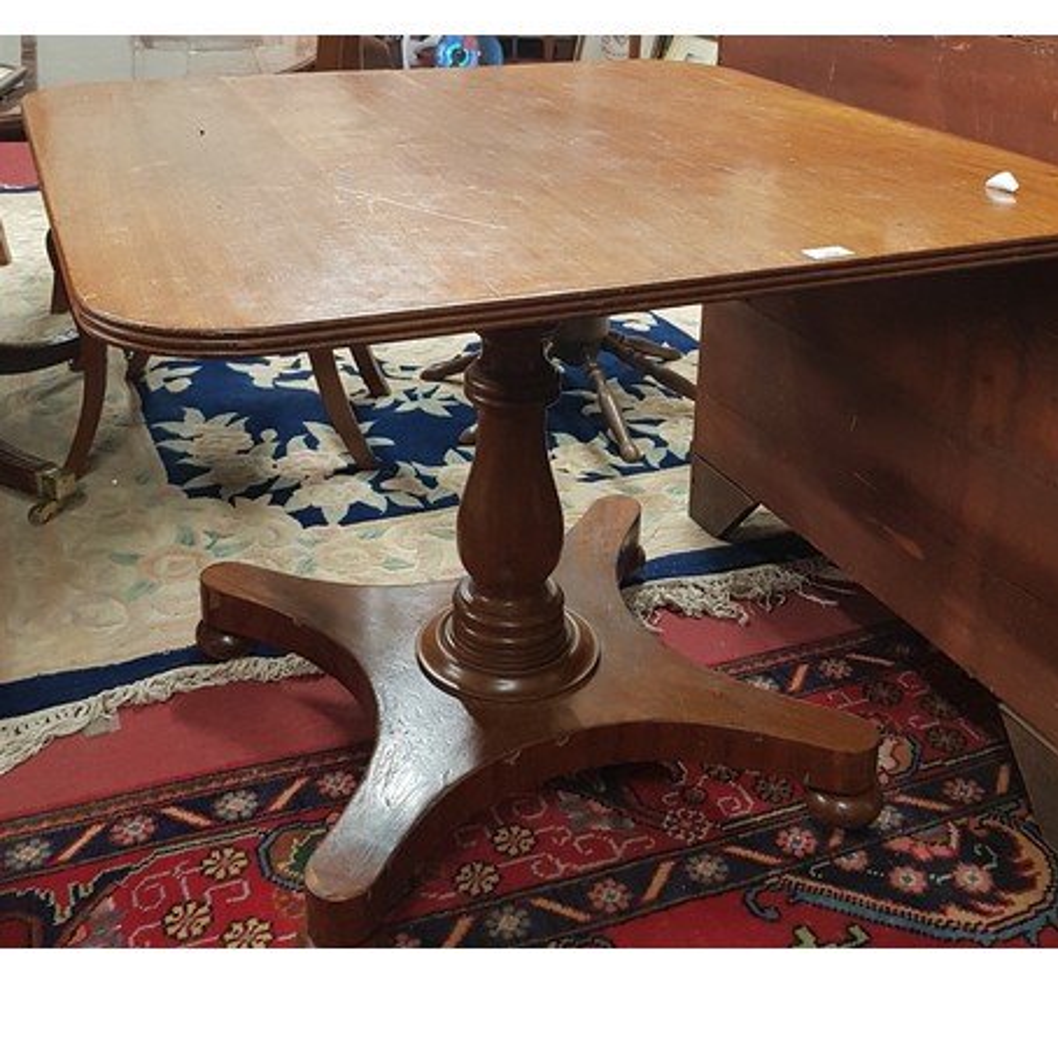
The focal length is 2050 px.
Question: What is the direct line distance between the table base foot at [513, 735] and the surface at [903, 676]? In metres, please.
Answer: Straight line: 0.524 m.

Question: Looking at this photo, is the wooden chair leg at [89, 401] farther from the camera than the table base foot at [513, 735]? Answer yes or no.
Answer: Yes.

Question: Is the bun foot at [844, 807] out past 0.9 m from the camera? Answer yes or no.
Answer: Yes.

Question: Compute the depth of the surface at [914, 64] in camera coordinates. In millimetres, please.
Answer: About 2219 mm.

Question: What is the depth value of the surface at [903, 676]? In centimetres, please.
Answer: 243.3 cm.

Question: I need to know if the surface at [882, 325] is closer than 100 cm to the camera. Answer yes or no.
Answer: No.

